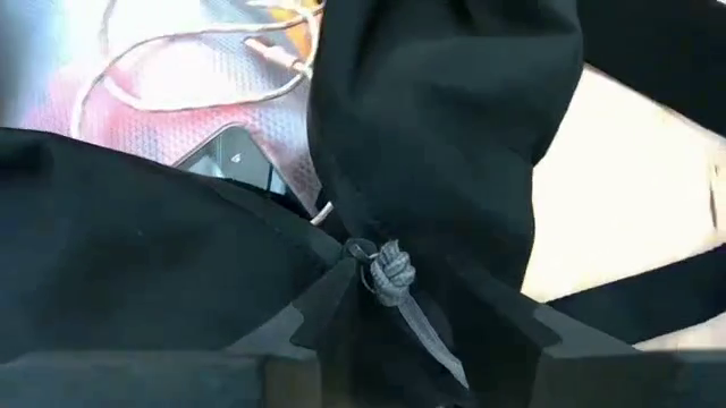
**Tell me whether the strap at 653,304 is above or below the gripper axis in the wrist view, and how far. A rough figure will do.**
About 0.04m down.

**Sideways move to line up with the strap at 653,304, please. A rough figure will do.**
It comes to 0.11m to the right.

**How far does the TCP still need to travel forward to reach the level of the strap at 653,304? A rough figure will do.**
0.04m more.

